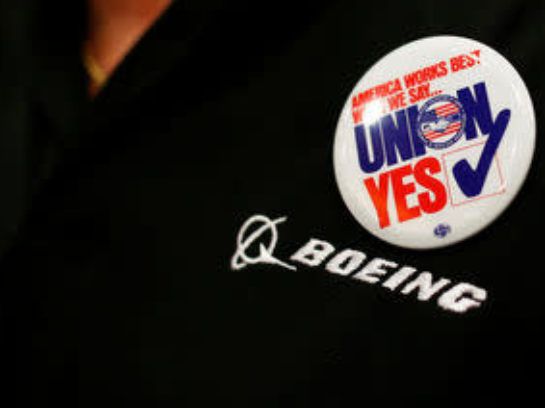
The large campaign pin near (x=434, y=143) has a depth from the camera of 33.5 cm.
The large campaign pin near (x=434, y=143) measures 5.6 cm across.
